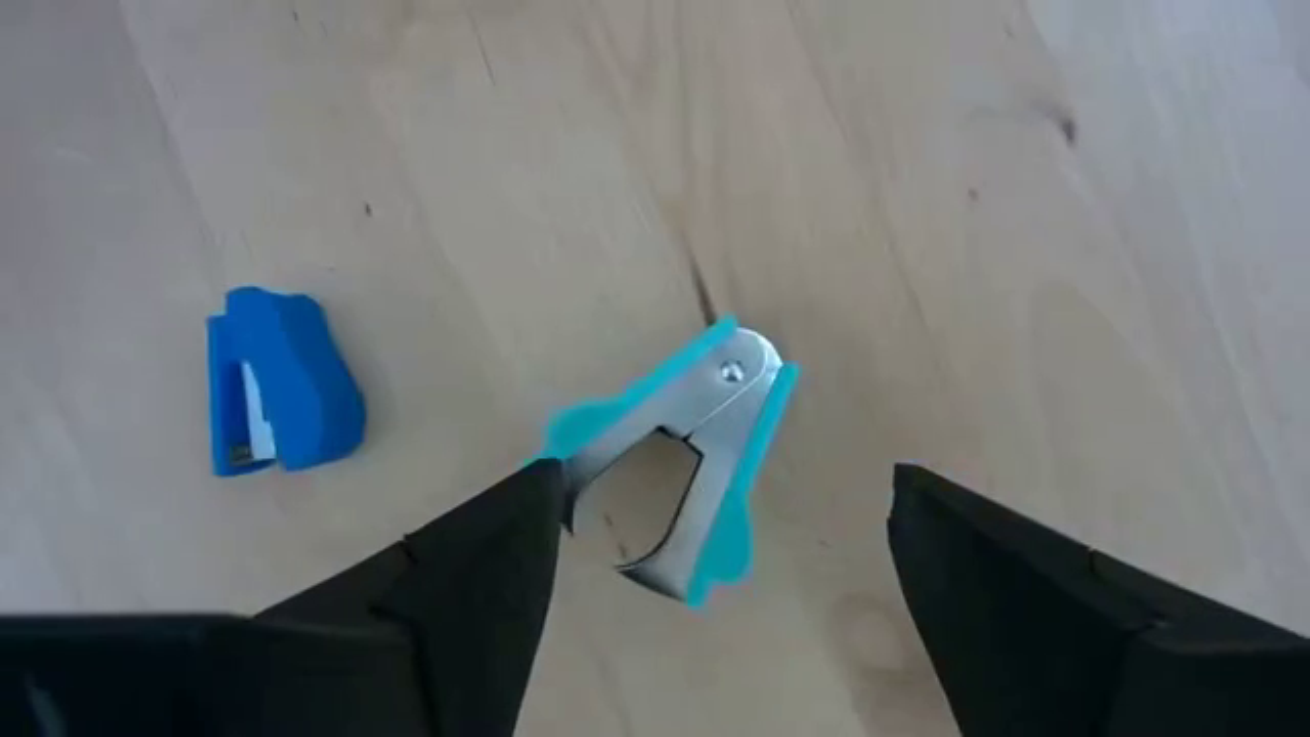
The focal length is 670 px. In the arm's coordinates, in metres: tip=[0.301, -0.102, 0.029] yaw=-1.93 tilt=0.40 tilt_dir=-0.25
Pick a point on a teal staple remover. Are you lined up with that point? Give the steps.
Teal staple remover: at (707, 400)
Where the gripper would land: (718, 477)
Error right in the picture ≈ -0.001 m
Error up in the picture ≈ 0.015 m
Picture right, in the arm's axes = (cos(yaw), sin(yaw)) = (cos(-1.93), sin(-1.93)) = (-0.352, -0.936)
Picture up, in the arm's axes = (-sin(yaw), cos(yaw)) = (0.936, -0.352)
Move = error right × picture right + error up × picture up = -0.001 × (-0.352, -0.936) + 0.015 × (0.936, -0.352) = (0.014, -0.004) m
New position = tip + move = (0.301, -0.102) + (0.014, -0.004) = (0.315, -0.106) m
Distance to move = √(0.014² + (-0.004)²) = 0.015 m
Lined up (within 0.02 m)? 0.015 < 0.02, so yes
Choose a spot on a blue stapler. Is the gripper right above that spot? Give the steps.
Blue stapler: at (283, 392)
Where the gripper would land: (718, 477)
Error right in the picture ≈ -0.089 m
Error up in the picture ≈ 0.017 m
Picture right, in the arm's axes = (cos(yaw), sin(yaw)) = (cos(-1.93), sin(-1.93)) = (-0.352, -0.936)
Picture up, in the arm's axes = (-sin(yaw), cos(yaw)) = (0.936, -0.352)
Move = error right × picture right + error up × picture up = -0.089 × (-0.352, -0.936) + 0.017 × (0.936, -0.352) = (0.047, 0.077) m
New position = tip + move = (0.301, -0.102) + (0.047, 0.077) = (0.348, -0.025) m
Distance to move = √(0.047² + 0.077²) = 0.090 m
Lined up (within 0.02 m)? 0.090 ≥ 0.02, so no
